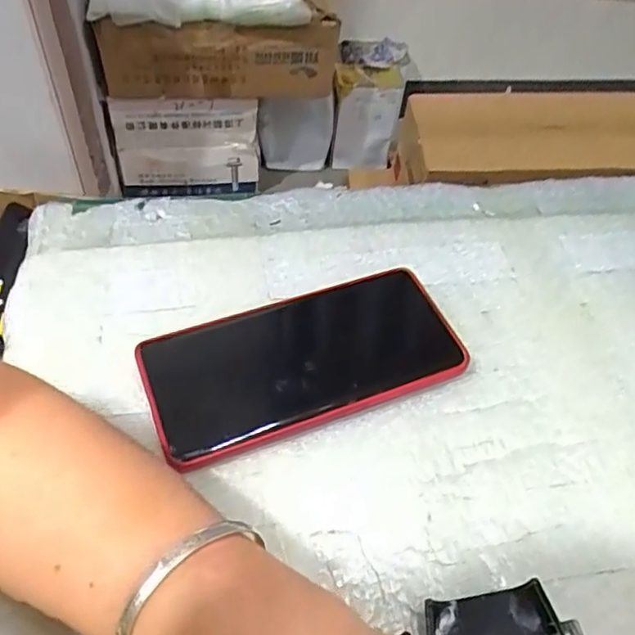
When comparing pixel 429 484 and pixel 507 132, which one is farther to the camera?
pixel 507 132

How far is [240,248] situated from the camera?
37.7 centimetres

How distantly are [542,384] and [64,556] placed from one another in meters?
0.249

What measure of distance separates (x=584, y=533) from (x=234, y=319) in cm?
20.3

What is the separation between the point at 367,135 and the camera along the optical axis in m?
1.526

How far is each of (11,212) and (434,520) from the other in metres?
0.840

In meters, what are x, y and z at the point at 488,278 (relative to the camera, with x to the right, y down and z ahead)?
(0.106, -0.024, 0.376)

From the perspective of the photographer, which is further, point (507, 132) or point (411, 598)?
point (507, 132)

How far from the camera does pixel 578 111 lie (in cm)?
140.2

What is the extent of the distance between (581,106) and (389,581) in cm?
141.9

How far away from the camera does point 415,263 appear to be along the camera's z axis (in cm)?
37.7

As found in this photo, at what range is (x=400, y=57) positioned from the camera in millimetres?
1455

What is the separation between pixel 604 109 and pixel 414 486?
4.522 ft

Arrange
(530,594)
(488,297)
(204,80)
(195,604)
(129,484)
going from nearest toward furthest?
(195,604) → (129,484) → (530,594) → (488,297) → (204,80)

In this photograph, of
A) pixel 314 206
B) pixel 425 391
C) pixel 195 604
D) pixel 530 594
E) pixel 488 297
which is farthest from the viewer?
pixel 314 206

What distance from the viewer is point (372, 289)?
1.145 feet

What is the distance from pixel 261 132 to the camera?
1.456 meters

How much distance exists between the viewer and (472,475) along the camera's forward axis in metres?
0.295

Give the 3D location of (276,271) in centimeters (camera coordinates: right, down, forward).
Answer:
(-2.5, -2.8, 36.4)

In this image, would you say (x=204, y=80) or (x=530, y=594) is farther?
(x=204, y=80)

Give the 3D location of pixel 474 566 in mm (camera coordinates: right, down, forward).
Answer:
(69, 110, 267)

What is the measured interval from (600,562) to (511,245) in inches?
7.82

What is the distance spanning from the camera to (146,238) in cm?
37.7
